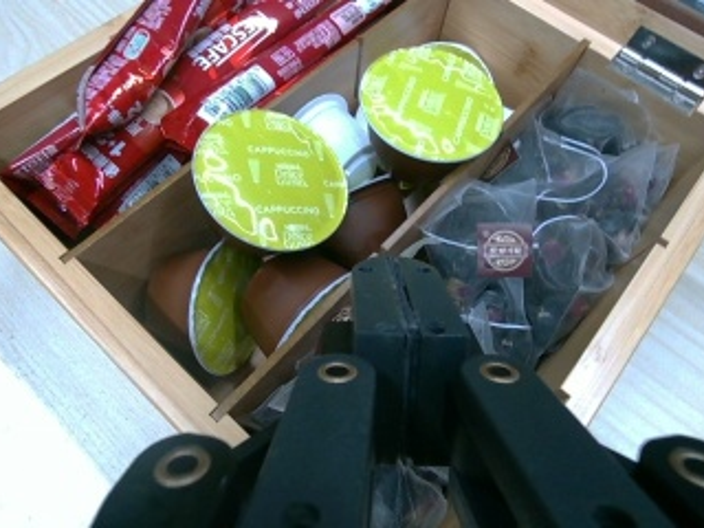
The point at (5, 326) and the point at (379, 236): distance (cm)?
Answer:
Estimated: 17.2 cm.
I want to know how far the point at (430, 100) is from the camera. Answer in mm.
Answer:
Estimated at 172 mm.
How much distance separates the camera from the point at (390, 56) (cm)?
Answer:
About 18.0 cm from the camera.
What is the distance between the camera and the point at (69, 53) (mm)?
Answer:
Close to 184 mm.
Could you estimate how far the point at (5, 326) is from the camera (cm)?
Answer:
It's 21.0 cm away.
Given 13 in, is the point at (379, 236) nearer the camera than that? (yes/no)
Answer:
Yes
